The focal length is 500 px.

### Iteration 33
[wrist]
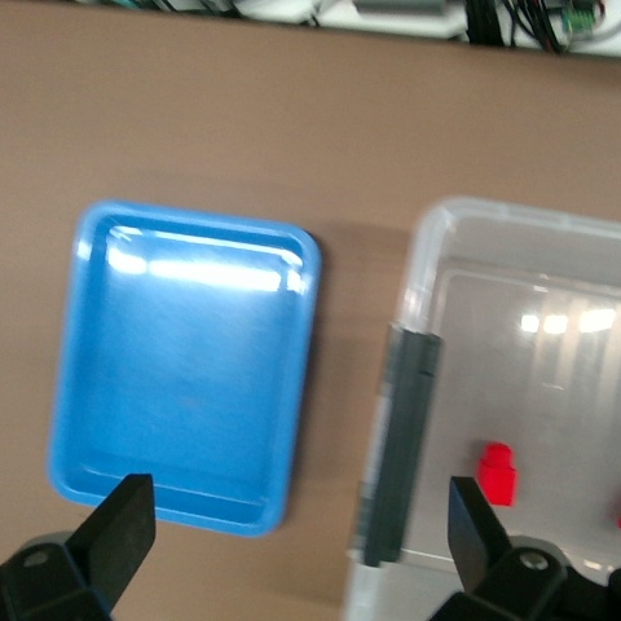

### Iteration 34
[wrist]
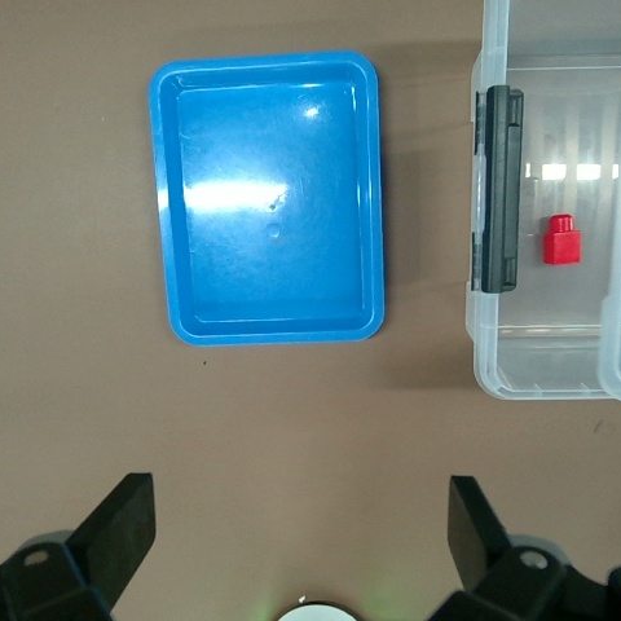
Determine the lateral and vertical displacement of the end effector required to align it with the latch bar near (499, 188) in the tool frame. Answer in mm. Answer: right by 155 mm; up by 149 mm
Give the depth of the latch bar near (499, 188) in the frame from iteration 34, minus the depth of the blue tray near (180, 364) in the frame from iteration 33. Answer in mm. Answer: -122 mm
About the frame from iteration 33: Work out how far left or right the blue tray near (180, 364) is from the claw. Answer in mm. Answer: left by 160 mm
